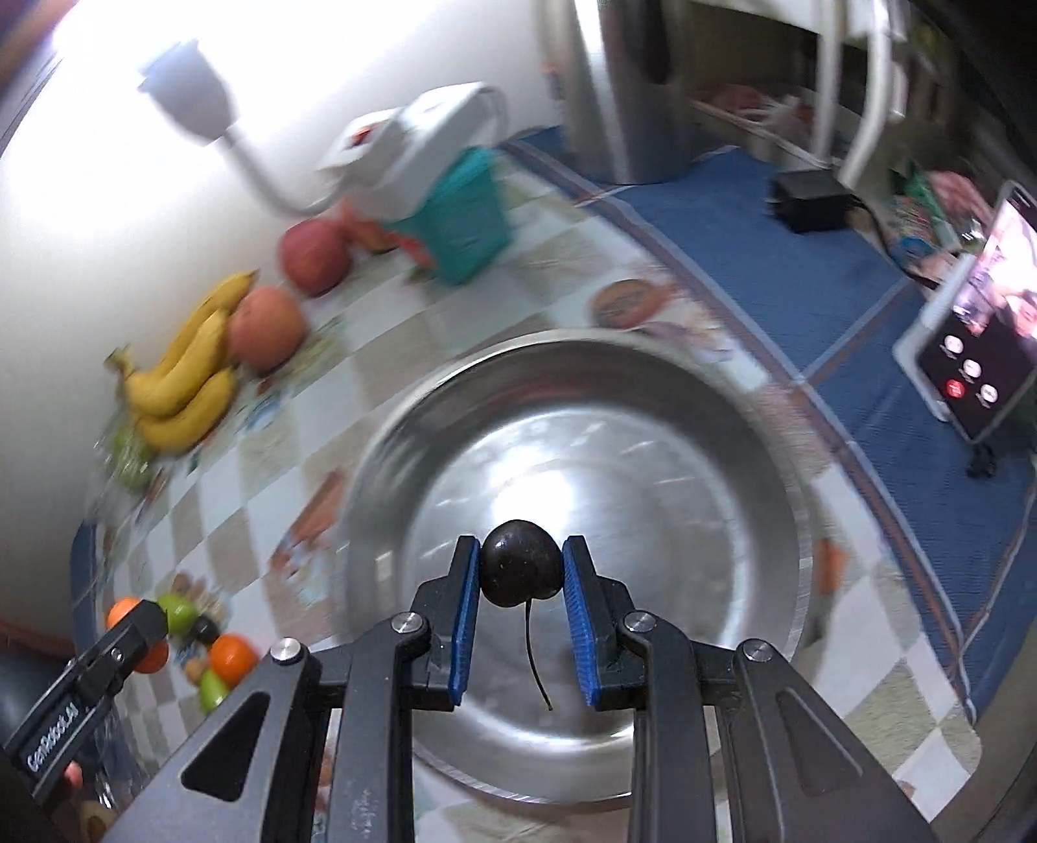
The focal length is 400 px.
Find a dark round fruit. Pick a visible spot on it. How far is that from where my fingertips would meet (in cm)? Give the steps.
Where the fingertips would meet: pixel (519, 555), depth ≈ 12.9 cm
Dark round fruit: pixel (520, 560), depth ≈ 10.9 cm
Forward = object depth - fingertip depth = 10.9 - 12.9 = -2.0 cm
Right of the fingertips ≈ 0.0 cm
Down from the fingertips ≈ -0.4 cm
Distance = sqrt(forward^2 + right^2 + down^2) = sqrt((-2.0)^2 + 0.0^2 + (-0.4)^2) = 2.0 cm
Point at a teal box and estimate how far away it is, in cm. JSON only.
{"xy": [462, 226], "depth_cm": 23.8}
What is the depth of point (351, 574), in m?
0.189
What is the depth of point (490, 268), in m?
0.279
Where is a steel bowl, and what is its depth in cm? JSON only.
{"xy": [603, 437], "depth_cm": 20.7}
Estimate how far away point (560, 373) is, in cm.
20.9
